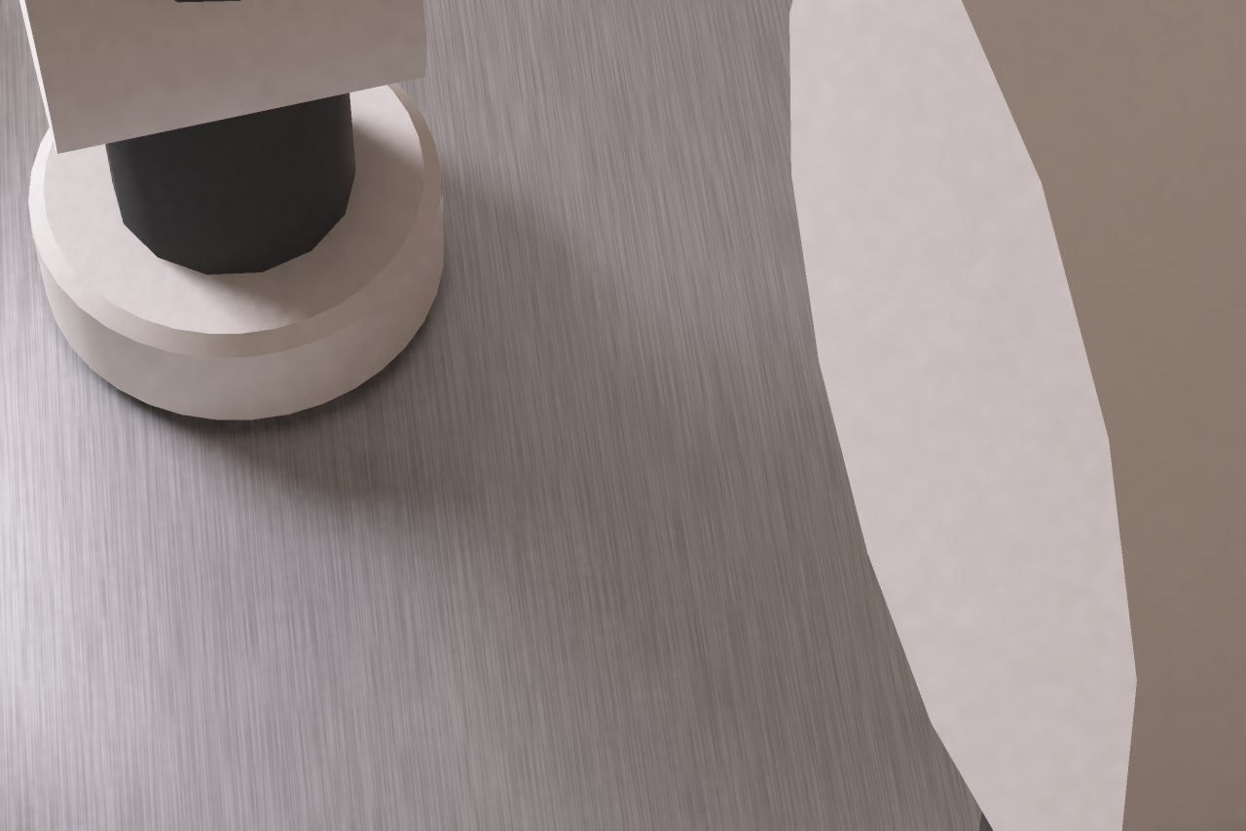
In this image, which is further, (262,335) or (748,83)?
(748,83)

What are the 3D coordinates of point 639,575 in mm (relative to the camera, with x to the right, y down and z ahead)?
(4, 37, 774)

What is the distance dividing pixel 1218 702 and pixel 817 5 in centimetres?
6.7

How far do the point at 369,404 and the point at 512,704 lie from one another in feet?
0.290

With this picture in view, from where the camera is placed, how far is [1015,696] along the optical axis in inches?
9.58

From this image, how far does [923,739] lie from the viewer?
0.752 m

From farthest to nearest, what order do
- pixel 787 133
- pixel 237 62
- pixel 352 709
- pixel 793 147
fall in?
pixel 787 133 > pixel 352 709 > pixel 237 62 > pixel 793 147

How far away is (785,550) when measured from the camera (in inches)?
30.63

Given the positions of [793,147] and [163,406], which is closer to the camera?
[793,147]

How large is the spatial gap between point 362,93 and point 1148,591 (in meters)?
0.607

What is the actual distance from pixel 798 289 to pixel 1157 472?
2.001 feet

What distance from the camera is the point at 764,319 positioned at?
0.813m

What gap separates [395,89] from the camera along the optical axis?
80.7 cm

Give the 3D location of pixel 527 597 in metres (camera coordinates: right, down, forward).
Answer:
(-0.022, 0.042, 0.770)

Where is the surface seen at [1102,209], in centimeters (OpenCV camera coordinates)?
(3.0, -1.3, 21.0)

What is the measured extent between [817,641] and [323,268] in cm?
14.4

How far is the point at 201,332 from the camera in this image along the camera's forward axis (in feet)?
2.512

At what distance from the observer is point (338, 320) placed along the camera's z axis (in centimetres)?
77.1

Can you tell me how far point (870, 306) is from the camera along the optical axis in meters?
0.260

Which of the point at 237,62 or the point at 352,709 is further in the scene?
the point at 352,709

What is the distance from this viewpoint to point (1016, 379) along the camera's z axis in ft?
0.737

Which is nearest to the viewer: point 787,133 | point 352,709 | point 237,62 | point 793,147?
point 793,147

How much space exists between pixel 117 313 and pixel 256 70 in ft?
0.310
